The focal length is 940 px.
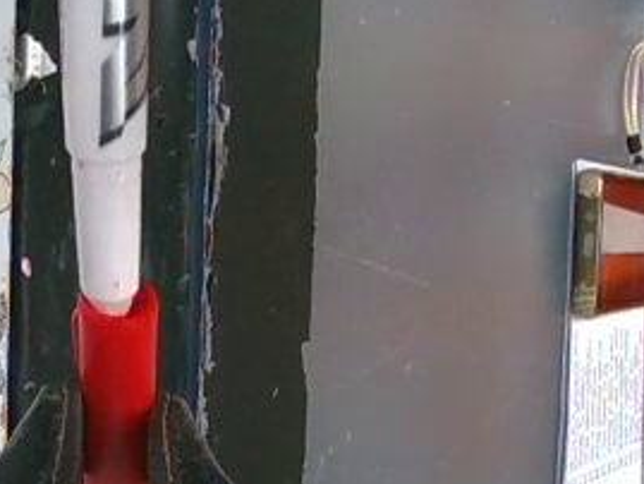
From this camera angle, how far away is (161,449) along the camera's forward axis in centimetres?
11.4

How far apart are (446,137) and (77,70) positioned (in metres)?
0.294

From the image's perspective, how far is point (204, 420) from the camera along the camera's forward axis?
25.8 cm

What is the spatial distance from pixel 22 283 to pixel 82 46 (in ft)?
0.379

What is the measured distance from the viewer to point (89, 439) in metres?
0.133

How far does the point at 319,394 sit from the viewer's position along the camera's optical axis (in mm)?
311

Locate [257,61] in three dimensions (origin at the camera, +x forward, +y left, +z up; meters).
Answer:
(0.275, 0.019, 0.052)

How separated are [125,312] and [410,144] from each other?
24.9 centimetres

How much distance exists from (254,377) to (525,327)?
0.222 meters

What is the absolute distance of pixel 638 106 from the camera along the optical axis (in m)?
0.614

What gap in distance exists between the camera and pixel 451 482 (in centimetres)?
40.4

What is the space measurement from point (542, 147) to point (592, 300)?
0.092 metres

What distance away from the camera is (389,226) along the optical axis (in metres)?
0.350

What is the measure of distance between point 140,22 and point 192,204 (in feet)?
0.497

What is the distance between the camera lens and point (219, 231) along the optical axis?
262mm

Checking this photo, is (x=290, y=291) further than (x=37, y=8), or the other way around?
(x=290, y=291)

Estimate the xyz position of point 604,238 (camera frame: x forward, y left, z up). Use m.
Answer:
(0.539, -0.146, 0.001)

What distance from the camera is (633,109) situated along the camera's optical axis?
1.975 feet

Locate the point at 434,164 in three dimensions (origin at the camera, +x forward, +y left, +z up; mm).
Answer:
(380, -41, 29)

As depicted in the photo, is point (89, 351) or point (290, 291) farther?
point (290, 291)

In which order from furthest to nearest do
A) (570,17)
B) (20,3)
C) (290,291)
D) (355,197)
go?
(570,17)
(355,197)
(290,291)
(20,3)

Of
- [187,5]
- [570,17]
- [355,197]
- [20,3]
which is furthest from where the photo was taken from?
[570,17]

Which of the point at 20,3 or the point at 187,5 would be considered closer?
the point at 20,3
